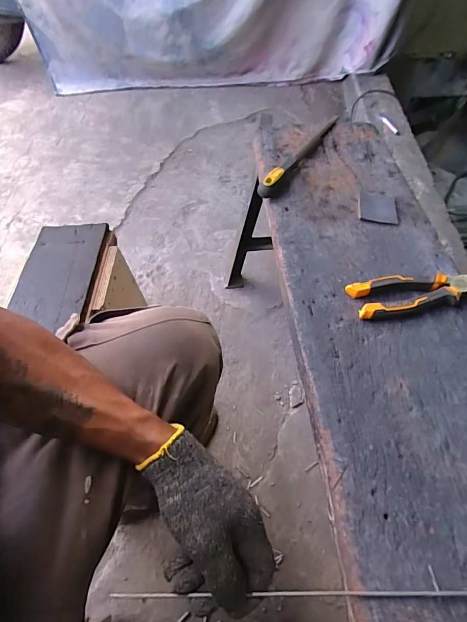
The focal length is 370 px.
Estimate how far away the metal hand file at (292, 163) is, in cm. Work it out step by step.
Edge pixels: (334, 116), (265, 198)
Physical size ~ 19.3 cm
Size in pixels = sqrt((334 - 265)**2 + (198 - 116)**2) = 107 px
Distance = focal length * physical size / size in pixels = 370 * 19.3 / 107 = 66.7 cm
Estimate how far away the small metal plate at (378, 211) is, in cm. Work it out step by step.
Edge pixels: (358, 209), (396, 209)
Physical size ~ 6.3 cm
Size in pixels = 396 - 358 = 38 px
Distance = focal length * physical size / size in pixels = 370 * 6.3 / 38 = 61.3 cm
